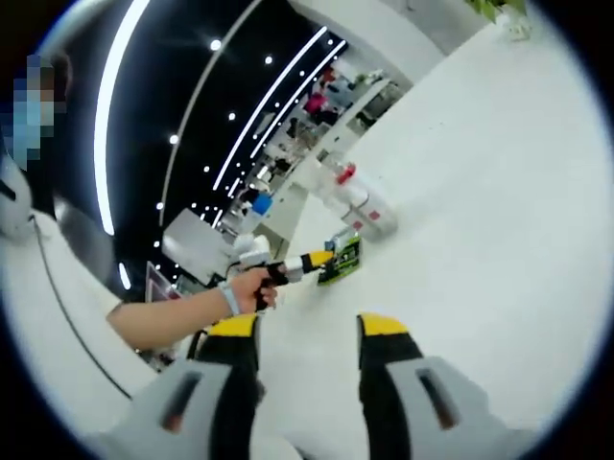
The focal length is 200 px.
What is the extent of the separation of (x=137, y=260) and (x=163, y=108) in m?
3.47

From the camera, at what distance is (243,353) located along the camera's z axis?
6.6 cm

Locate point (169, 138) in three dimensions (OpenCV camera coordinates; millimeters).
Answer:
(-2240, -1445, 2425)

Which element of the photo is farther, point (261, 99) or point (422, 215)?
point (261, 99)

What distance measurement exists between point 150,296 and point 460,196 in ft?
3.34

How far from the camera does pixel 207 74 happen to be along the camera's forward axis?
1811 millimetres

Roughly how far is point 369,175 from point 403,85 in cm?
251.9

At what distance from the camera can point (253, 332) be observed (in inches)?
3.34

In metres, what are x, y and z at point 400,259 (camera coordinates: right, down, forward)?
(0.138, 0.047, 0.277)

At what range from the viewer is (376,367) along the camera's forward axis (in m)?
0.06

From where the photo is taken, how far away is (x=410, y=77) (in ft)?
5.45

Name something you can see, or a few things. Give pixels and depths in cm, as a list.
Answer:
- green sachet [345,259]: 40.1 cm
- white bottles [355,205]: 31.7 cm

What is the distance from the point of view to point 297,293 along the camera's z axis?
0.50 m

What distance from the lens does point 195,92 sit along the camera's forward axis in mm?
1922

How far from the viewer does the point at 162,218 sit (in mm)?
3669

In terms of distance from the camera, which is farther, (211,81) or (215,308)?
(211,81)

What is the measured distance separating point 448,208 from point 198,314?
427mm

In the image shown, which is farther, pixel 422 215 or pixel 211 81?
pixel 211 81
